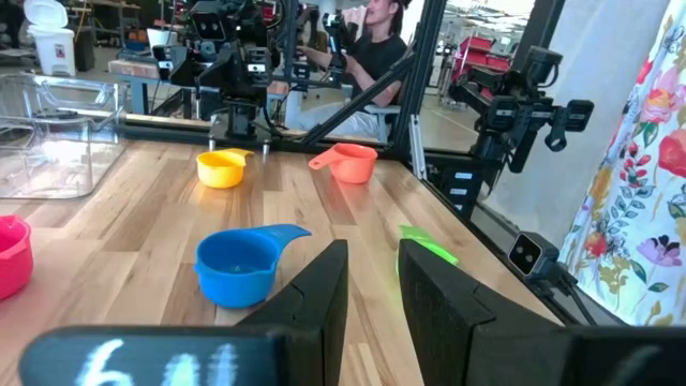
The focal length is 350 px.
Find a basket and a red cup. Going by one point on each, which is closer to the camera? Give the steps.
Basket: at (62, 146), depth ≈ 58.3 cm
Red cup: at (19, 250), depth ≈ 28.2 cm
Depths: 28.2 < 58.3
Closer to the camera: red cup
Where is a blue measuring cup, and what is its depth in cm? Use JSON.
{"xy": [239, 252], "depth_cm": 36.1}
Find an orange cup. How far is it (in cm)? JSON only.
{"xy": [351, 159], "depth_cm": 63.1}
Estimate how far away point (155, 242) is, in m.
0.392
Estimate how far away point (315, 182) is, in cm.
62.3
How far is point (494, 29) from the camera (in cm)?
394.0
